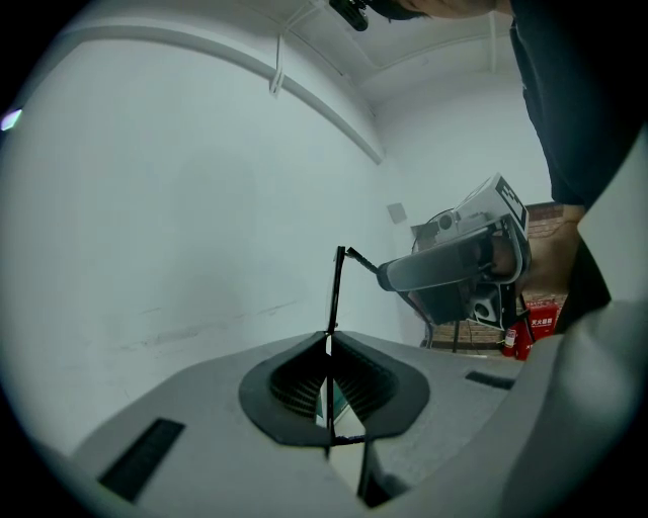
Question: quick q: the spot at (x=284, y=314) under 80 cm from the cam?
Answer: yes

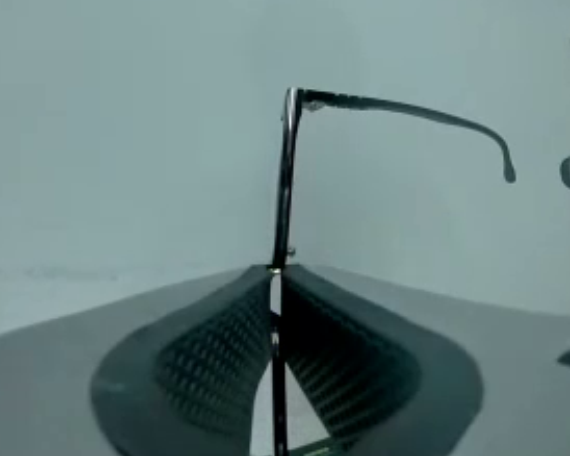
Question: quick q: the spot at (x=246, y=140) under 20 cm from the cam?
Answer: no

